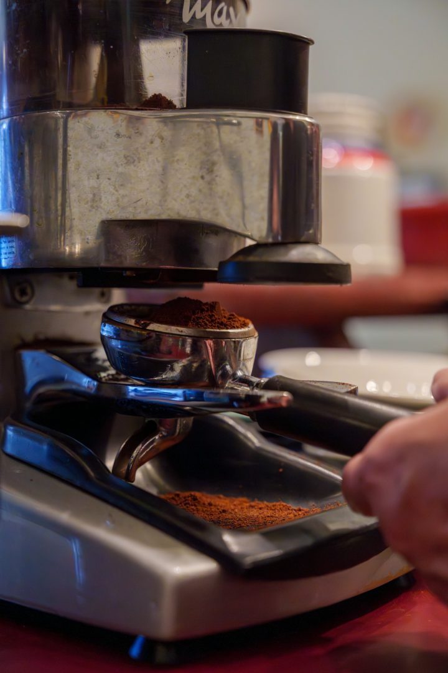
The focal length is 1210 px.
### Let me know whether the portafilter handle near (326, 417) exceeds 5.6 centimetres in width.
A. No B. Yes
A. No

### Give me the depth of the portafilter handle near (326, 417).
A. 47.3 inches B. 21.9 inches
B. 21.9 inches

